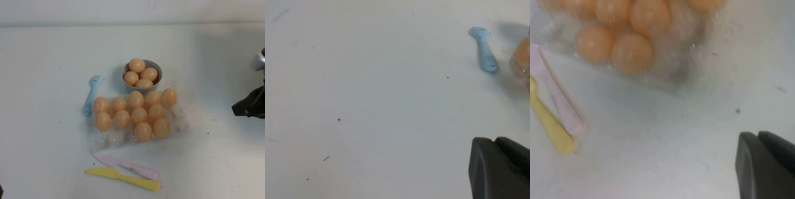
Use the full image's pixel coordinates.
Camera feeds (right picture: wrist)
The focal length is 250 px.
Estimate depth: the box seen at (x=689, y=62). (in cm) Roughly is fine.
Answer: 29
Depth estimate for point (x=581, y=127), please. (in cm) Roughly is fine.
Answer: 30
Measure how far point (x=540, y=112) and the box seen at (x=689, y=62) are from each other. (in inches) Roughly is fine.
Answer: 8
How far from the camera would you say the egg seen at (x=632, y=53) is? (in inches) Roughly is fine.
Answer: 10
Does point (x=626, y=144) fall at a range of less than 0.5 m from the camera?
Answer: yes
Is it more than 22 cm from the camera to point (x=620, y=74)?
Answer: yes
